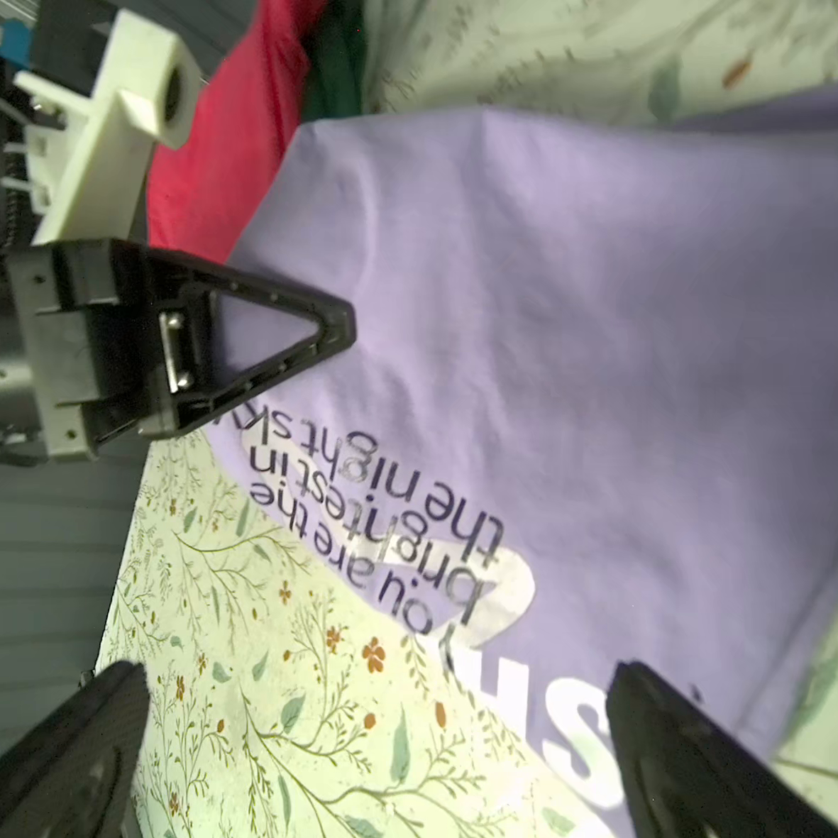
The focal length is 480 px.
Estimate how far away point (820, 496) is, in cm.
12.9
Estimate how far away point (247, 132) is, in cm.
32.4
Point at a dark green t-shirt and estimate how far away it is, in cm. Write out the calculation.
Pixel: (338, 66)
Endpoints: (310, 60), (365, 63)
Apparent span = sqrt((365 - 310)^2 + (63 - 60)^2) = 55 px
True span ≈ 3.8 cm
Distance = focal length * true span / apparent span = 480 * 3.8 / 55 = 33.2 cm
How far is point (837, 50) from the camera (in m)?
0.149
